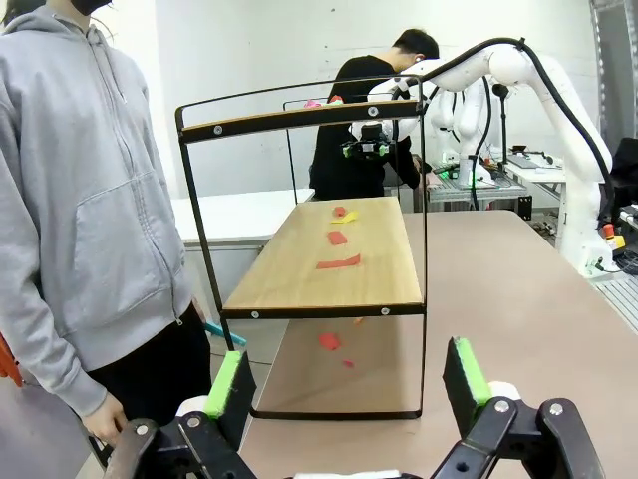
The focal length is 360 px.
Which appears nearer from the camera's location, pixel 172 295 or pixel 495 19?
pixel 172 295

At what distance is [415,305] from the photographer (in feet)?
1.071

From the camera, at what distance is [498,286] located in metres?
0.627

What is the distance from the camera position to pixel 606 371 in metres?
0.376

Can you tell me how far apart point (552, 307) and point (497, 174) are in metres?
1.743

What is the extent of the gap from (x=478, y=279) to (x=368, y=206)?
0.862 feet

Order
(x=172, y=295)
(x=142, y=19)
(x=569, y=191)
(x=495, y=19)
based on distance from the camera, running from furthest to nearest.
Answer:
1. (x=495, y=19)
2. (x=142, y=19)
3. (x=569, y=191)
4. (x=172, y=295)

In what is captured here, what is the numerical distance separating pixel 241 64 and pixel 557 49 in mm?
3031

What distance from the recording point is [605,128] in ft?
8.365

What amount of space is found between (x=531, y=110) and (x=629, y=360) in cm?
337.3

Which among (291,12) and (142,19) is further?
(291,12)

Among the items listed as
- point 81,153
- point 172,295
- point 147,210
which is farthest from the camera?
point 172,295

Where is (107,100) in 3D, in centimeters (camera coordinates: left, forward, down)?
(33.7, 44.6, -24.2)

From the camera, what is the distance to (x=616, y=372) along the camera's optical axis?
0.366m

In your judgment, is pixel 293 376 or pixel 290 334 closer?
pixel 293 376

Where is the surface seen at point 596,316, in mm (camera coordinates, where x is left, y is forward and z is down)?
(-459, 487, 100)

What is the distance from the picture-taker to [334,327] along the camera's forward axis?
582 mm

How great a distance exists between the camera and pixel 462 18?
104.47 inches

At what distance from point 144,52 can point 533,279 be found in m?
1.971

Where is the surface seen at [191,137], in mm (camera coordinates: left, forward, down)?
(118, 290, -106)

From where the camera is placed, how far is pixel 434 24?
2.720 metres

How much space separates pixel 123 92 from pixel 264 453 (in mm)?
576

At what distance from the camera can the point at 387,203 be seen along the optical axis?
638 millimetres
